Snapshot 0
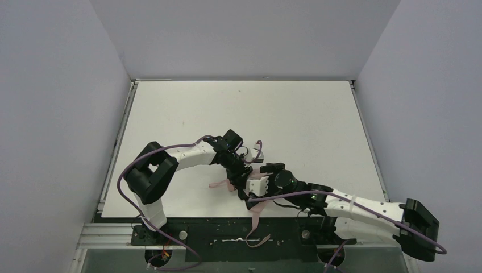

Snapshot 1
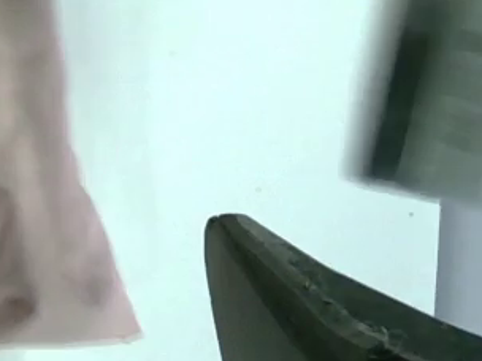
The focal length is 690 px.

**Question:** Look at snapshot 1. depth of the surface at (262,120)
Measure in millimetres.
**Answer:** 393

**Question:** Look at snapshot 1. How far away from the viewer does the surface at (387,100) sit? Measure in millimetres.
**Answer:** 118

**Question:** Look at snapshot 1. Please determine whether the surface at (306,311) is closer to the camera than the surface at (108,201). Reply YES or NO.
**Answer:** YES

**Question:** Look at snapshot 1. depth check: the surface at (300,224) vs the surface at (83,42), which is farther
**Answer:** surface at (300,224)

